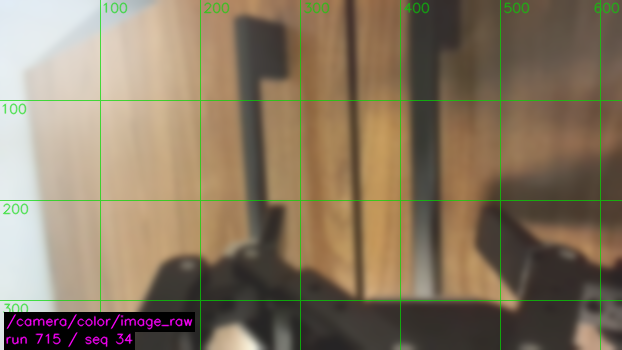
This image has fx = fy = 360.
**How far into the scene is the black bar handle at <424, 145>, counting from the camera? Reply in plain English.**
The camera is 146 millimeters from the black bar handle at <424, 145>.

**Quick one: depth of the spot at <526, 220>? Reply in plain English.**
Looks like 157 millimeters.

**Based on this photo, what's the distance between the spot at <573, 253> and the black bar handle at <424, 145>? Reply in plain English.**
About 62 millimeters.

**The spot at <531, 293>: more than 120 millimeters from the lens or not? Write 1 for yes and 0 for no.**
0

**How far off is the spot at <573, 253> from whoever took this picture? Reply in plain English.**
It's about 114 millimeters away.

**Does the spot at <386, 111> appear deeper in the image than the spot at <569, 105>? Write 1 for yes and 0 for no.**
1

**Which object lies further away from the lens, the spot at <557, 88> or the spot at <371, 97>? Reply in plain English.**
The spot at <371, 97> is further.

